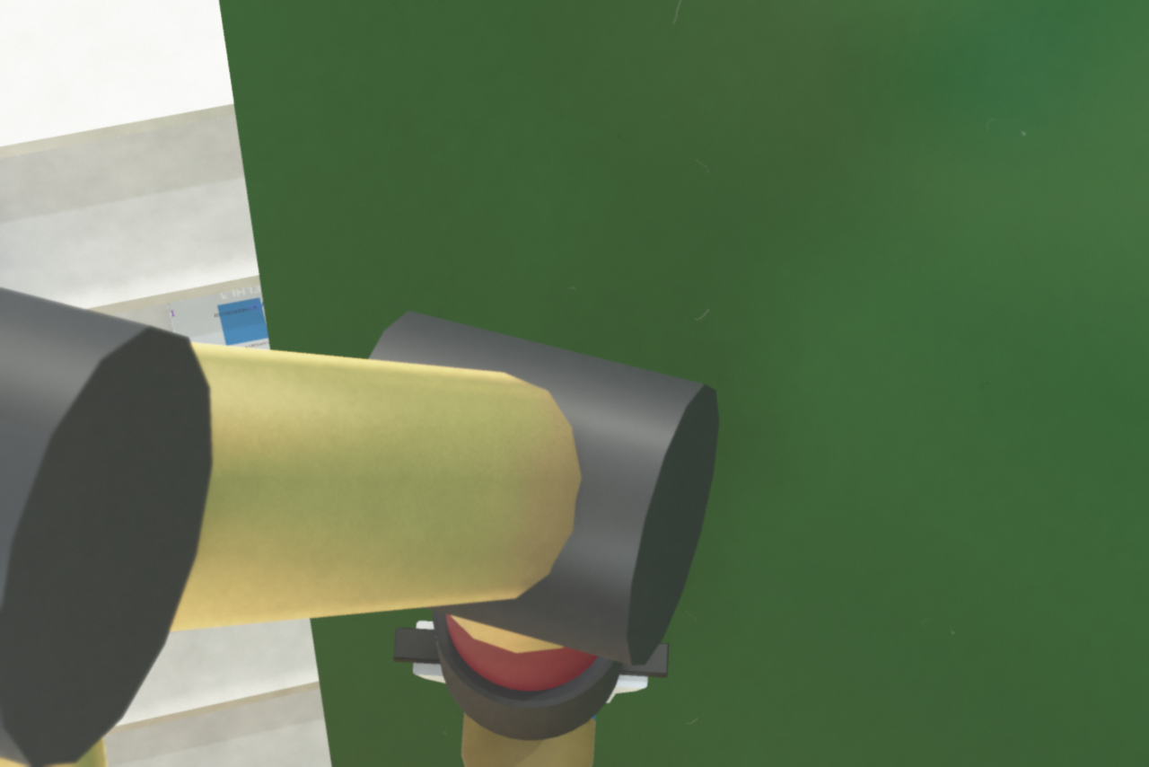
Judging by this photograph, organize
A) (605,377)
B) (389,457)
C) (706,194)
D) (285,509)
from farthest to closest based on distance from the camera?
1. (706,194)
2. (605,377)
3. (389,457)
4. (285,509)

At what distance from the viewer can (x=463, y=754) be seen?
0.93m

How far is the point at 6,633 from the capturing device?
417mm

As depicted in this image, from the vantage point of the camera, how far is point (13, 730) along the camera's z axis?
0.43 m

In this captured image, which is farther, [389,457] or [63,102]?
[63,102]

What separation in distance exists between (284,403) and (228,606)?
0.141 feet

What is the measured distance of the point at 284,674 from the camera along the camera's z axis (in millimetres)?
2023

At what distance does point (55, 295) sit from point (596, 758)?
0.54 metres

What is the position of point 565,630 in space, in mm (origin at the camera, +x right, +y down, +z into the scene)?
(-2, 65, 685)

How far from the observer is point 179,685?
6.618 feet

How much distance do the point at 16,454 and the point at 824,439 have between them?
703mm

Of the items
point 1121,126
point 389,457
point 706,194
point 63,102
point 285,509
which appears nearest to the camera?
point 285,509

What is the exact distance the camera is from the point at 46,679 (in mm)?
435

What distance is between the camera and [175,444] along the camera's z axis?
46.4cm

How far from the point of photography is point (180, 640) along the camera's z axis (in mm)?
2047

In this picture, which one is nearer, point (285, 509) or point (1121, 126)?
point (285, 509)

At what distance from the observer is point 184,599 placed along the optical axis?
507 mm

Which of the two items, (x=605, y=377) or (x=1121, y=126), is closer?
(x=605, y=377)

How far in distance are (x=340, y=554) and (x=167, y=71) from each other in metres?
1.10

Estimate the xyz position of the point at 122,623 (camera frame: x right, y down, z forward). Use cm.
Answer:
(-8.0, 4.2, 46.1)

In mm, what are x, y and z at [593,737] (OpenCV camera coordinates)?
(7, 126, 934)

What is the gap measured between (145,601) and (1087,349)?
57.0cm

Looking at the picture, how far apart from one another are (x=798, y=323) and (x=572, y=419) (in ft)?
1.28
